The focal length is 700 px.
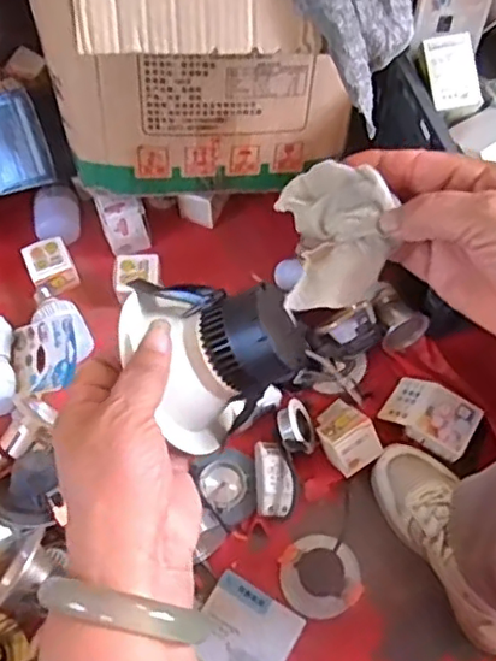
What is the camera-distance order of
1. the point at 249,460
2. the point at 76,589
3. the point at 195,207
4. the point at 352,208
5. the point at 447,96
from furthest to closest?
the point at 195,207 → the point at 249,460 → the point at 447,96 → the point at 352,208 → the point at 76,589

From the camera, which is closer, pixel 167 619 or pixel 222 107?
pixel 167 619

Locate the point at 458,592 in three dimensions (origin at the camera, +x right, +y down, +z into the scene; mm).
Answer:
(219, 274, 718)

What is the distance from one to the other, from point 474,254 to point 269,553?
56.7 centimetres

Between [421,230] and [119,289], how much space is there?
62.5cm

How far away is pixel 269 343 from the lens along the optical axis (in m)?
0.35

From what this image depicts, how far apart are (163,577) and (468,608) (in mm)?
521

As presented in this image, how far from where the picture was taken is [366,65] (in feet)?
2.13

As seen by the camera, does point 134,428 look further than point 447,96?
No

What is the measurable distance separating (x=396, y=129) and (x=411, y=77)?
0.334 ft

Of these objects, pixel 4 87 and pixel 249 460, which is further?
pixel 4 87

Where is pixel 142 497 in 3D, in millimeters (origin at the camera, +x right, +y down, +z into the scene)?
(-46, 73, 307)

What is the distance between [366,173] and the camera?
35.1 centimetres

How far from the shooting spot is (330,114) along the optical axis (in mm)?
800

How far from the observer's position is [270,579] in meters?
0.79

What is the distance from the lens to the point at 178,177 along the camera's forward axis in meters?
0.83

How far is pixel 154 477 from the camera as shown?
31.5 cm

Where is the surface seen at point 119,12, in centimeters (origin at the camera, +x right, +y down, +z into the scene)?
(-11.1, -27.6, 61.4)

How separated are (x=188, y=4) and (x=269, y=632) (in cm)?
60.1

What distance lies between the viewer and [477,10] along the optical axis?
2.446ft

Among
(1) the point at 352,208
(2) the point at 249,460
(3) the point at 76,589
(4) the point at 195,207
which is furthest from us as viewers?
(4) the point at 195,207

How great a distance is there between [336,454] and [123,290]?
0.34m

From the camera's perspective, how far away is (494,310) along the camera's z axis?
33.1cm
